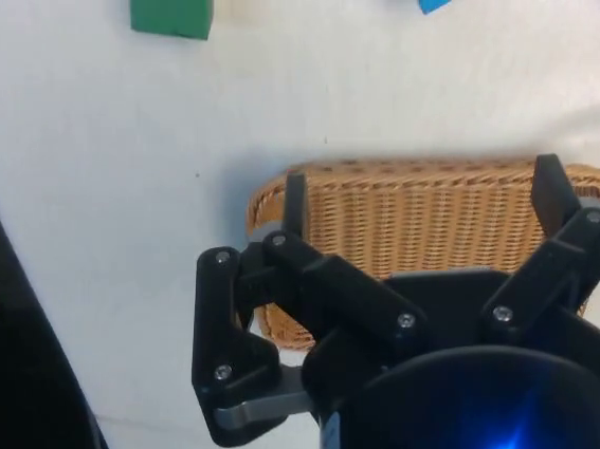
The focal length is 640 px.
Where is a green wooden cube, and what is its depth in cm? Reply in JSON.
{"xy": [182, 18], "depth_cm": 42.5}
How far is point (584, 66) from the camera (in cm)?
50.6
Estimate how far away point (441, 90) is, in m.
0.51
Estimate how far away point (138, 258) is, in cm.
60.0
